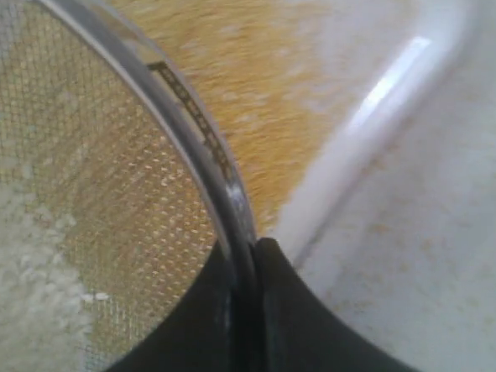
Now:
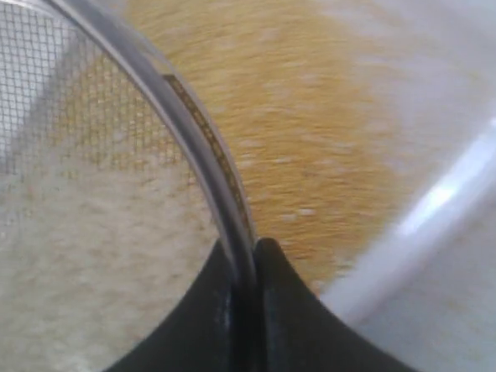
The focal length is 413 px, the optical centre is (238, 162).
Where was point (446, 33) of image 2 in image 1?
out of view
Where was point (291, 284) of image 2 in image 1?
on the gripper
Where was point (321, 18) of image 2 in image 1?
out of view
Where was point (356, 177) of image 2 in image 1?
[275, 129]
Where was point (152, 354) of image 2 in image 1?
on the gripper
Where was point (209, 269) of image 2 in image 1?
on the gripper
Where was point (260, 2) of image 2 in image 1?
out of view
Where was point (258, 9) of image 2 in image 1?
out of view
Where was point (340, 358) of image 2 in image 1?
on the gripper
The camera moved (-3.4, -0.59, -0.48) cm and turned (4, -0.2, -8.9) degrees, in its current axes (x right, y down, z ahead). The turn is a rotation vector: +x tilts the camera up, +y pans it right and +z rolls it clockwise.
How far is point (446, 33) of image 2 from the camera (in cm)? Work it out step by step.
Same point in image 1: out of view, so can't triangulate
Depth by eye ≈ 17.2 cm
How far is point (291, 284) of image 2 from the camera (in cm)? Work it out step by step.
Same point in image 1: it moves with the camera, so can't triangulate
Depth by eye ≈ 8.9 cm
